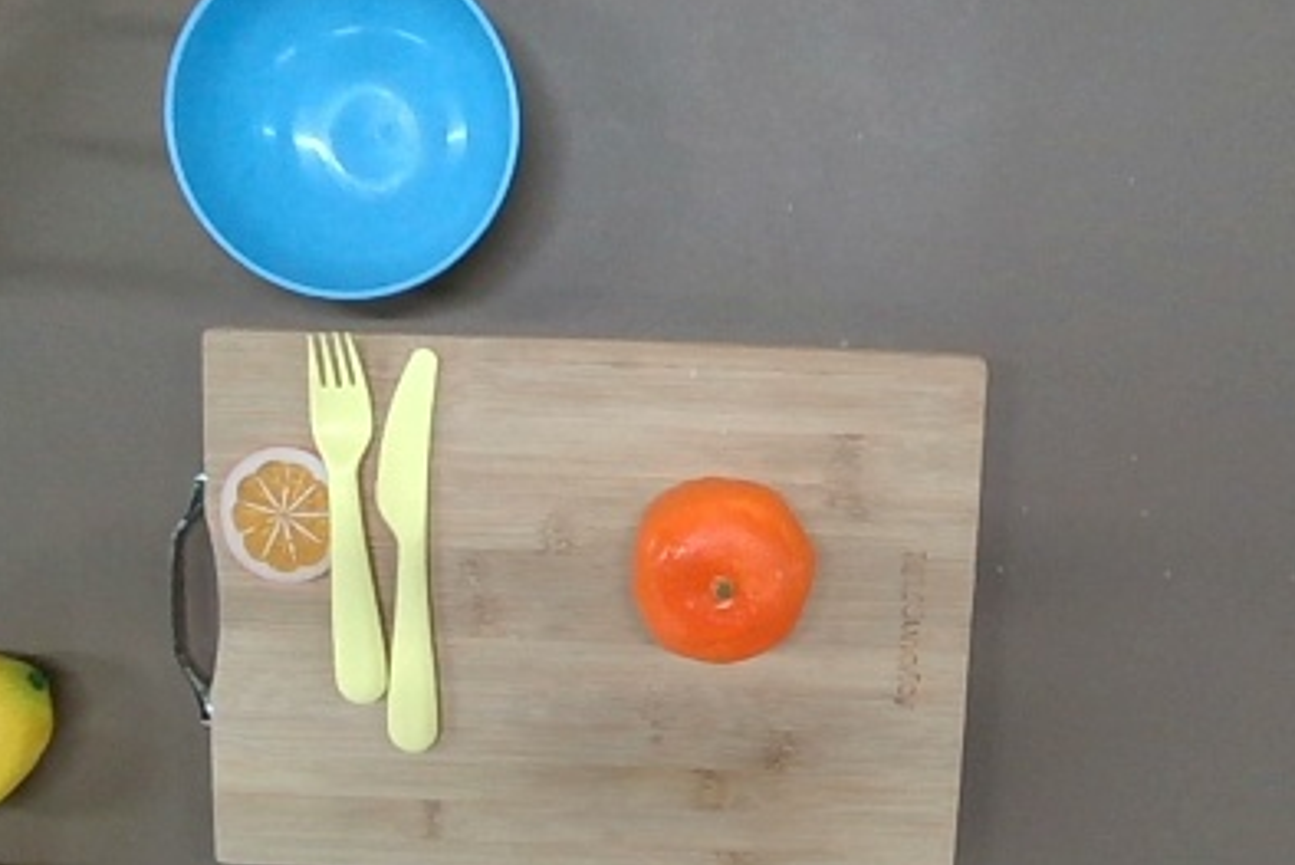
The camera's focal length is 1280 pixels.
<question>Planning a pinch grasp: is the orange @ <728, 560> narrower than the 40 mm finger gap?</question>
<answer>no</answer>
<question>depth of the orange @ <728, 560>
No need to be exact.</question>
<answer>488 mm</answer>
